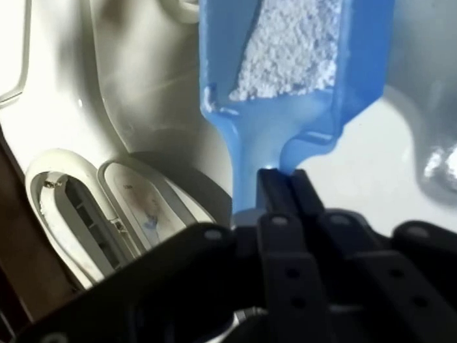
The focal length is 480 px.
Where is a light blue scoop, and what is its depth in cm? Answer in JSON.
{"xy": [368, 28], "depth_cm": 16.0}
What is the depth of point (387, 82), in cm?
21.9
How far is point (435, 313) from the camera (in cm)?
8.5
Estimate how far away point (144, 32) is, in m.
0.309
